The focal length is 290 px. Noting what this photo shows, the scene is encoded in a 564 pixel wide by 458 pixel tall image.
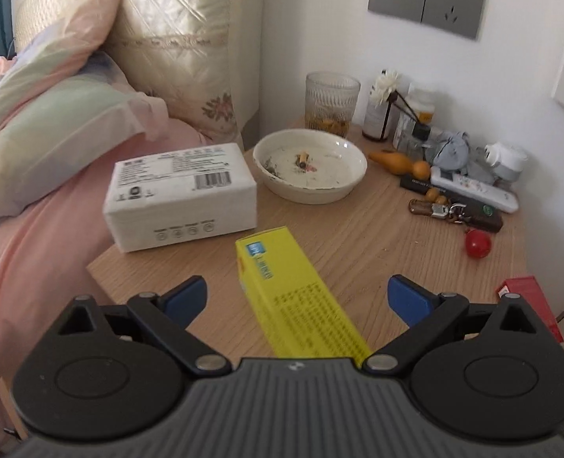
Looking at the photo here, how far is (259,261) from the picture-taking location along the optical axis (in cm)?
19.2

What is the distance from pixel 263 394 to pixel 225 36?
475 mm

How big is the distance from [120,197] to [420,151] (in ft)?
1.175

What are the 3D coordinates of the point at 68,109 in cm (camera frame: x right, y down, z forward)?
(-28.9, -15.2, 29.0)

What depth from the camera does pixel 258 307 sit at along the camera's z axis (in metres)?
0.191

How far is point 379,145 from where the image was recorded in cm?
42.3

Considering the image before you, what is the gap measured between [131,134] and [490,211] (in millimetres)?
470

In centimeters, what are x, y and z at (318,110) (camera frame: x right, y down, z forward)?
(5.0, -16.3, 37.8)

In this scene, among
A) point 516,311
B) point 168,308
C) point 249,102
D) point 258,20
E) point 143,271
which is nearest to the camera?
point 516,311

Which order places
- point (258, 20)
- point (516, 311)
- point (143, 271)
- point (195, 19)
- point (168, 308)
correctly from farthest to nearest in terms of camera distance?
point (258, 20)
point (195, 19)
point (143, 271)
point (168, 308)
point (516, 311)

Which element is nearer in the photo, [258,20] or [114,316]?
[114,316]

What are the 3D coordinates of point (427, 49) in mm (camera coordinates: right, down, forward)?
(215, -265, 334)

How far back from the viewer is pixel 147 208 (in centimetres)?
22.2

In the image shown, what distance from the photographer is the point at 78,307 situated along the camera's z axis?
73 mm

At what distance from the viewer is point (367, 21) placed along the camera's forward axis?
35.6cm

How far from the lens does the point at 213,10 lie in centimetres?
34.9

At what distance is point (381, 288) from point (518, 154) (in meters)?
0.299

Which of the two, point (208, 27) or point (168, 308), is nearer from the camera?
point (168, 308)

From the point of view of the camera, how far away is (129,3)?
387 mm

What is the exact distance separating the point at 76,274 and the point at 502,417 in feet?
1.324

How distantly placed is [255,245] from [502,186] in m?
0.383

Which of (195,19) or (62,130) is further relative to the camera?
(195,19)

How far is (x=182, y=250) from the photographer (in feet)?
0.846
